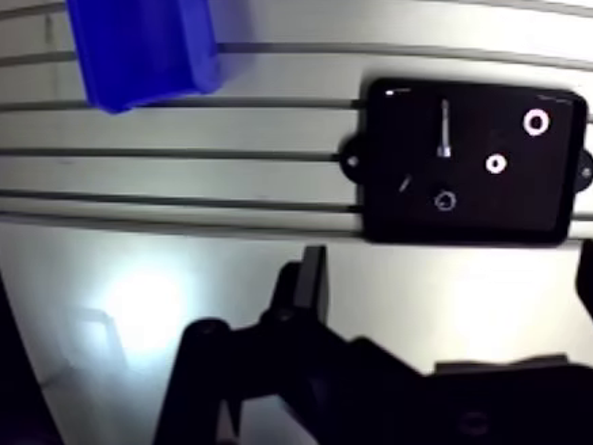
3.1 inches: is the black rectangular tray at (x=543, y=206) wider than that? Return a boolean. true
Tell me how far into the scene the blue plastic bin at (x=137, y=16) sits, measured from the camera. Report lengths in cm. 42.8
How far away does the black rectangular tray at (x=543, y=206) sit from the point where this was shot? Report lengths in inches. 19.0
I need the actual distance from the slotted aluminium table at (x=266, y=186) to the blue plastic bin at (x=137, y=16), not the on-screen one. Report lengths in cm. 20.4
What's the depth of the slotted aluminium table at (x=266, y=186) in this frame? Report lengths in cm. 48.8
